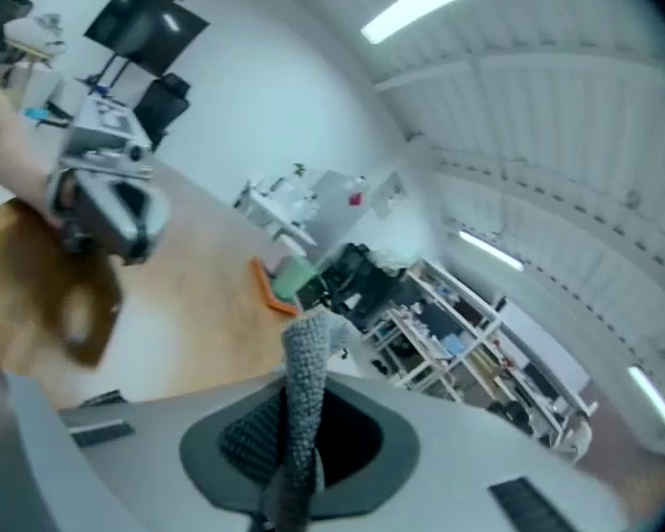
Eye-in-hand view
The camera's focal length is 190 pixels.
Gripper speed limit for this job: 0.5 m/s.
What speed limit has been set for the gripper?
The gripper's speed limit is set to 0.5 m/s.

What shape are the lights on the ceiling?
Long, narrow strips

Depth to point (382,113), please. Report lengths in cm. Digits only.
229

Please determine how far apart point (435,189) and the spot seen at (304,374) are. Report lengths in cm. Digits only.
401

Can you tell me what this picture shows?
A tilted wide-angle view from a gripper shows a grey, knitted-looking piece of fabric up close, with a workspace of desks, shelves and a wall-side screen behind it.

Work out which of the spot seen at (304,374) and point (450,328) is closer to the camera.
spot seen at (304,374)

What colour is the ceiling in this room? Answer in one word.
White

Point (239,201) — depth? Report lengths in cm. Digits only.
218

